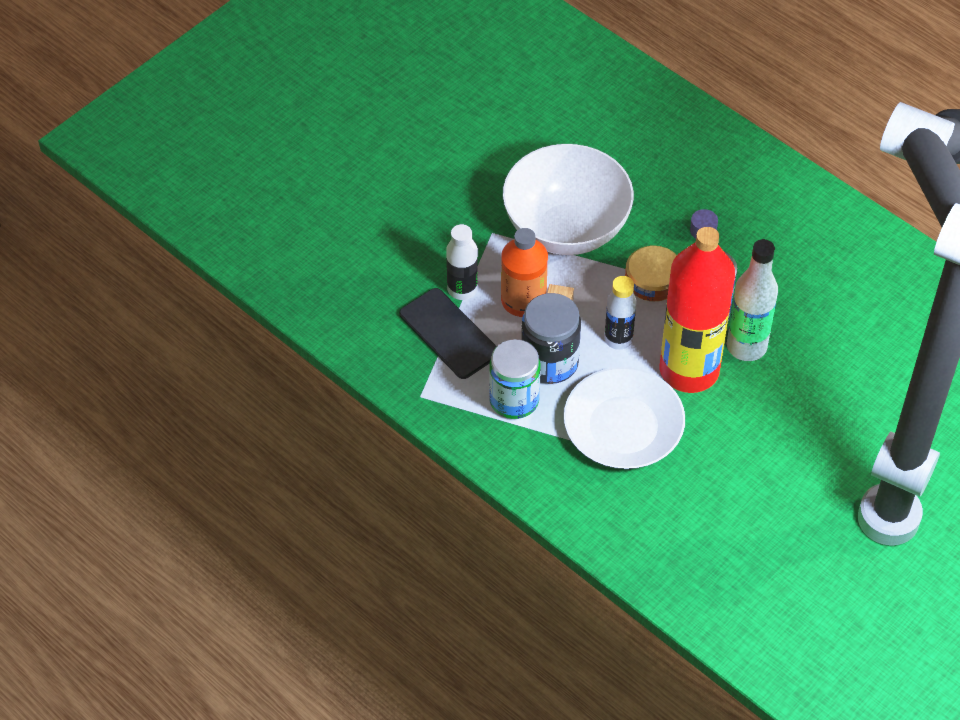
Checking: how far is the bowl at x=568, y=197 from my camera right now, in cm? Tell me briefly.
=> 320 centimetres.
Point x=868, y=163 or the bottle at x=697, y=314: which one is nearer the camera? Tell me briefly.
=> The bottle at x=697, y=314, it seems.
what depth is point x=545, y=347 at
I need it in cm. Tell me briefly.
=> 293 centimetres, roughly.
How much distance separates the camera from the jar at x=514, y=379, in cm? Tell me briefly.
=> Roughly 289 centimetres.
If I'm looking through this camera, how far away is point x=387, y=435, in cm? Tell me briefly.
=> Somewhere near 375 centimetres.
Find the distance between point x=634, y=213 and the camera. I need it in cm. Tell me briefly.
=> Maybe 319 centimetres.
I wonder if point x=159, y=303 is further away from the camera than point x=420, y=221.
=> yep
